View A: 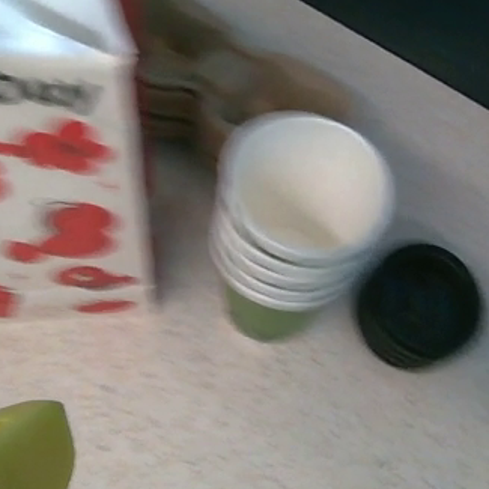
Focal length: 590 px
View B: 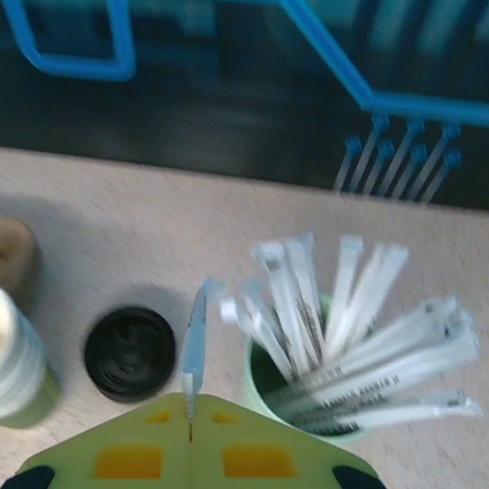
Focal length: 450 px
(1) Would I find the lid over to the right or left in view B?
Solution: left
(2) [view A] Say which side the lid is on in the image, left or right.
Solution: right
